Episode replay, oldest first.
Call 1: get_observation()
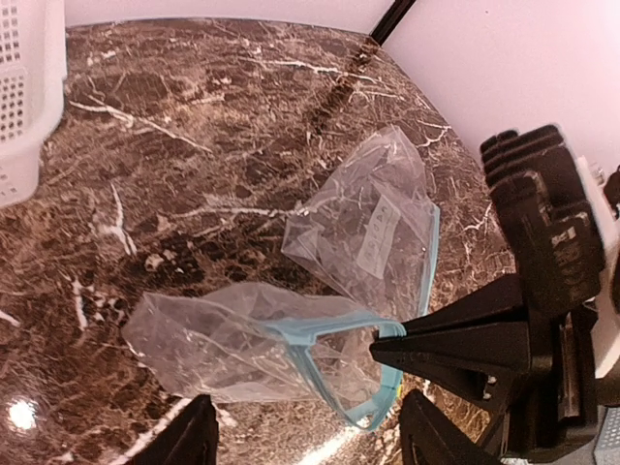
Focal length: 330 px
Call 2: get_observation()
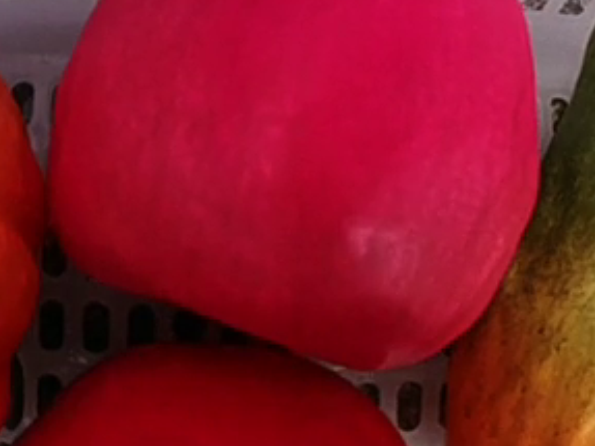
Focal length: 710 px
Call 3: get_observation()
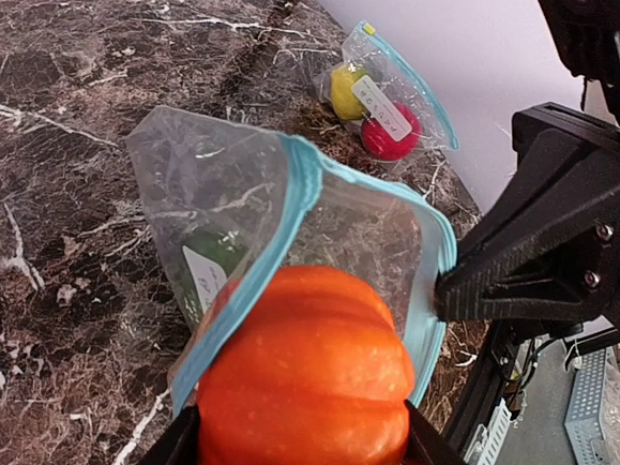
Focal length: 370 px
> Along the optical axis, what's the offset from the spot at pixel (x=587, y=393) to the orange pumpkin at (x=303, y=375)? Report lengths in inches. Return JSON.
{"estimate_in": -19.5}
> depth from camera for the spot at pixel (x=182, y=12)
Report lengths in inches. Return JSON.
{"estimate_in": 15.3}
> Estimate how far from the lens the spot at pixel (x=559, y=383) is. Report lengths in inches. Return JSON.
{"estimate_in": 23.2}
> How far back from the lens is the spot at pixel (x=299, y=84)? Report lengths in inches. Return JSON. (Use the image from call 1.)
{"estimate_in": 17.6}
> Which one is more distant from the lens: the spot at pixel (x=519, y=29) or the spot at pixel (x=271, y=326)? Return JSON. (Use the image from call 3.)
{"estimate": "spot at pixel (x=519, y=29)"}
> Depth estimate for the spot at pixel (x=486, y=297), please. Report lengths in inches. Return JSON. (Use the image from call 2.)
{"estimate_in": 3.7}
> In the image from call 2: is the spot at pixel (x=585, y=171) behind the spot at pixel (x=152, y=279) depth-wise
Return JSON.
{"estimate": true}
